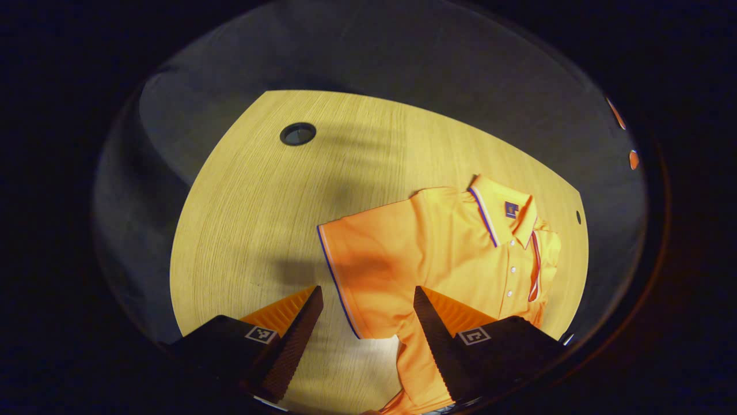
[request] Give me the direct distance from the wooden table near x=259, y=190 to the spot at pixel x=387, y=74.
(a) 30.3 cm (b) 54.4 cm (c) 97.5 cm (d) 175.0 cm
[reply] a
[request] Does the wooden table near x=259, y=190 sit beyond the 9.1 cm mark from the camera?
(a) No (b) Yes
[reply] b
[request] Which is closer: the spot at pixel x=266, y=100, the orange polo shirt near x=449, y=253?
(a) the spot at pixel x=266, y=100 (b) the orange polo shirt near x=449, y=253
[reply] b
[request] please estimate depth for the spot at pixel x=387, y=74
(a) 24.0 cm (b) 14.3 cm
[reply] a
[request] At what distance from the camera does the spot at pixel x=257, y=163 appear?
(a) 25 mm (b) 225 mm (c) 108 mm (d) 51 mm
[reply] b
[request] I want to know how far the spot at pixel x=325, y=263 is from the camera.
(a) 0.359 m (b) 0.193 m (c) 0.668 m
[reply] b
